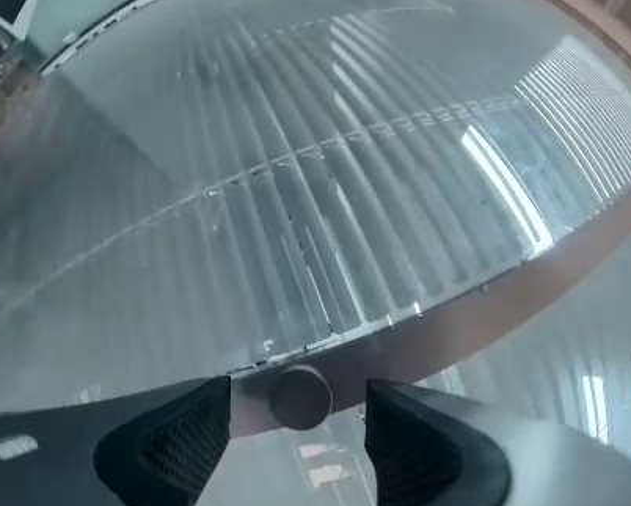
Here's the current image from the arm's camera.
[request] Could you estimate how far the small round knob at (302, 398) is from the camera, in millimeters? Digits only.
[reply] 102
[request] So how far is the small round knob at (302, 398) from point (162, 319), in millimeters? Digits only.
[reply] 120
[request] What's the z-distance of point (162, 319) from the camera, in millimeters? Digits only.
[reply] 151
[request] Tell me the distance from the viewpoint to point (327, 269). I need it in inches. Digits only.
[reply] 6.0
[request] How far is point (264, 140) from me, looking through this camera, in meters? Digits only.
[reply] 0.198
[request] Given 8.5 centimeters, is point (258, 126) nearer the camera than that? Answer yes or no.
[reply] No
